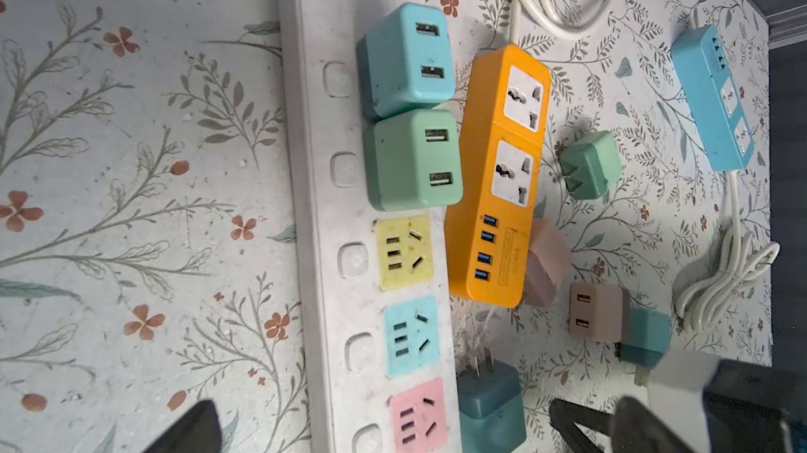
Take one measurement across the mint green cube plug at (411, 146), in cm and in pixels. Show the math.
Actual span: about 4.0 cm
Edges: (408, 111), (417, 209)
Span in the image = sqrt((417 - 408)^2 + (209 - 111)^2) = 98 px
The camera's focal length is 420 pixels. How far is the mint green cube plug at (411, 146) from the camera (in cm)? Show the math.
Distance from the camera = focal length * actual span / span in the image = 420 * 4.0 / 98 = 17.1 cm
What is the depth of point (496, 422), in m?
0.260
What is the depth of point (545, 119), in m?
0.297
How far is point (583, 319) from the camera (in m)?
0.334
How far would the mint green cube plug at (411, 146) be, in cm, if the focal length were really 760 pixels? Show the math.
Distance from the camera = focal length * actual span / span in the image = 760 * 4.0 / 98 = 31.0 cm
